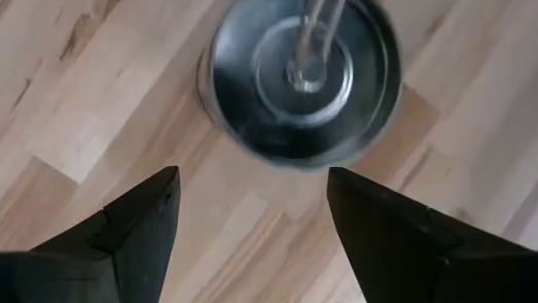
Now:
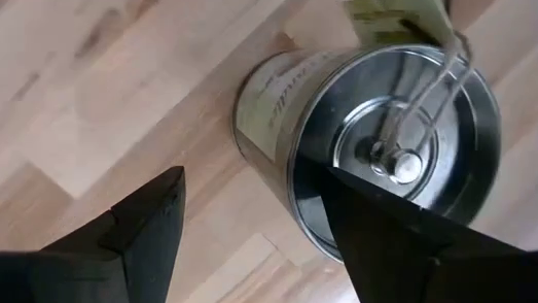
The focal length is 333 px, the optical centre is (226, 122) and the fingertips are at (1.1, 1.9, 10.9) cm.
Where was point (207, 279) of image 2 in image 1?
[211, 243]
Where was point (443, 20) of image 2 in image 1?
out of view
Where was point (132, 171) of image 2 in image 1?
[124, 151]
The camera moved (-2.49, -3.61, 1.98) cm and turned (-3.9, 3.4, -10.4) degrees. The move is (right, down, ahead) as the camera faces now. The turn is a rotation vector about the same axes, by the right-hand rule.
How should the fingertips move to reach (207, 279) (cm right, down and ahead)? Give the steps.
In image 1: (211, 243)
Lens distortion: small
Corrected for the turn = (211, 243) rotated by (3.9, -3.4, 10.4) degrees = (172, 212)
Parallax in y = 212 - 279 = -67 px
Pixels from centre = 212 - 122 = 90 px
Depth = (focal length * move down - pixels from centre * move ahead) / parallax = (333 * (-3.61) - 90 * 1.98) / (-67) = (-1202.13 - 178.2) / (-67) = -1380.33 / (-67) = 20.6 cm
Right of the camera = (x - centre x) * depth / focal length = (207 - 226) * 20.6 / 333 = -1.2 cm
Down from the camera = (y - centre y) * depth / focal length = (279 - 122) * 20.6 / 333 = 9.7 cm
Offset = (right, down, depth) - fingertips = (-1.2, 9.7, 20.6) - (1.1, 1.9, 10.9) = (-2.3, 7.8, 9.7) cm
If I closed now, would that point be between the fingertips? no
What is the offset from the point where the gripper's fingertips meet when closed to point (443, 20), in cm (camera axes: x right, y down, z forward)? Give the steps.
In image 1: out of view, so can't triangulate
Depth by eye: about 9.5 cm
Right of the camera = (x - centre x) * depth / focal length = (443 - 226) * 9.5 / 333 = 6.2 cm
Down from the camera = (y - centre y) * depth / focal length = (20 - 122) * 9.5 / 333 = -2.9 cm
Offset = (right, down, depth) - fingertips = (6.2, -2.9, 9.5) - (1.1, 1.9, 10.9) = (5.1, -4.8, -1.4) cm
If I closed now, would that point be between the fingertips? no
